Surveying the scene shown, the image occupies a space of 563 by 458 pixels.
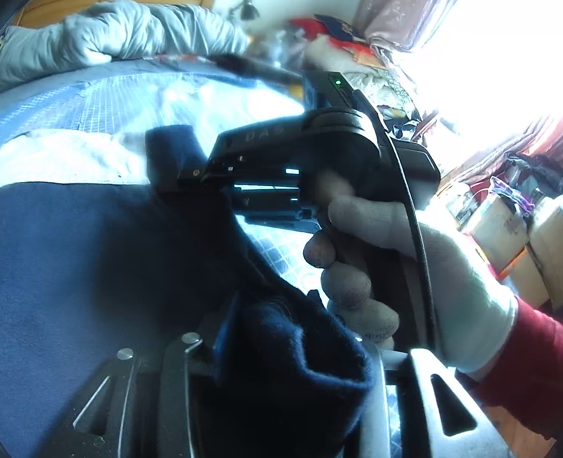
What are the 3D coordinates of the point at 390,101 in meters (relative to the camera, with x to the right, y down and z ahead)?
(0.698, -0.817, 1.191)

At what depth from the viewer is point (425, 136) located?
4.392 feet

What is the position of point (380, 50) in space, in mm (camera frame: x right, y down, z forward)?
(706, -1268, 1159)

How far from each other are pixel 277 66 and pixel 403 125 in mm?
840

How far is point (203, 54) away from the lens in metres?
0.903

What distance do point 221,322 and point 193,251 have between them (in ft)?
0.277

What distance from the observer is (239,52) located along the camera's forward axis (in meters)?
0.978

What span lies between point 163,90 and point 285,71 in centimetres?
92.2

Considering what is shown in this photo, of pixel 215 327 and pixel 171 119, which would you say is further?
pixel 171 119

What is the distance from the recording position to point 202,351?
67 millimetres

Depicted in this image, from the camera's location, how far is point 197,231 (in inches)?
6.40

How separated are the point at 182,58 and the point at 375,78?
1.156 metres

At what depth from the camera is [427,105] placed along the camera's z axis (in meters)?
1.168

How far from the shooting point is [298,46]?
1297mm

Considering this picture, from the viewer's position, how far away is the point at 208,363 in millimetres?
61

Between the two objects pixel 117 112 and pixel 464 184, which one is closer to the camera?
pixel 117 112

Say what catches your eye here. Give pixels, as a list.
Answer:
- grey duvet (111,38)
- navy garment (78,256)
